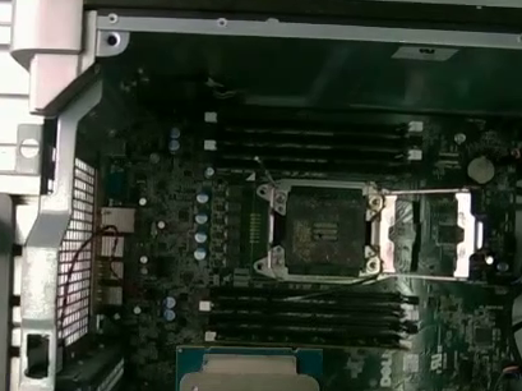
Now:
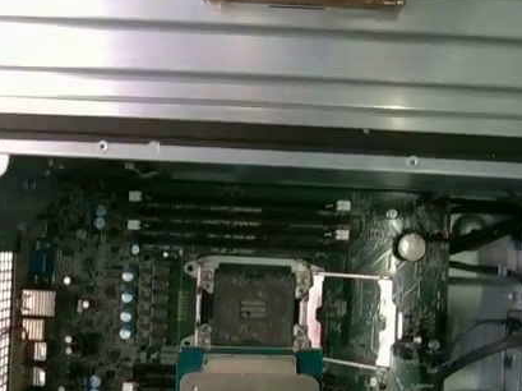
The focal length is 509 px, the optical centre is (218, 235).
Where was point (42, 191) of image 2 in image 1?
[129, 102]
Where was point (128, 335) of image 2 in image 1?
[202, 256]
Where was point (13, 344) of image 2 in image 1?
[94, 259]
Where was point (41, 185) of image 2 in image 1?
[131, 94]
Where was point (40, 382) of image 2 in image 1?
[116, 301]
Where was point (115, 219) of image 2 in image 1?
[187, 143]
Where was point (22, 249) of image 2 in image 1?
[101, 168]
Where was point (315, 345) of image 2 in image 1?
[388, 265]
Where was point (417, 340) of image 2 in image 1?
[488, 260]
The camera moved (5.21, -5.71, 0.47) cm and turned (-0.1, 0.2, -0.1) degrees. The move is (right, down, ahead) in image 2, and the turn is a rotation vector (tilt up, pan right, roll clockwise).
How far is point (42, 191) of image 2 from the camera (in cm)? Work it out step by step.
In image 1: (129, 102)
Lens distortion: small
Corrected for the turn = (129, 102) rotated by (0.1, -0.2, 0.1) degrees = (127, 101)
Disparity in y = 101 − 191 = -90 px
Pixels from centre = 101 − 235 = -134 px
Depth = (focal length × move down − pixels from centre × move ahead) ÷ disparity = (509 × (-5.71) − (-134) × 0.47) ÷ (-90) = (-2906.39 − (-62.98)) ÷ (-90) = -2843.41 ÷ (-90) = 31.6 cm
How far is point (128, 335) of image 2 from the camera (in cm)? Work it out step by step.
In image 1: (202, 256)
Lens distortion: small
Corrected for the turn = (202, 256) rotated by (0.1, -0.2, 0.1) degrees = (200, 255)
Disparity in y = 255 − 335 = -80 px
Pixels from centre = 255 − 235 = 20 px
Depth = (focal length × move down − pixels from centre × move ahead) ÷ disparity = (509 × (-5.71) − 20 × 0.47) ÷ (-80) = (-2906.39 − 9.4) ÷ (-80) = -2915.79 ÷ (-80) = 36.4 cm
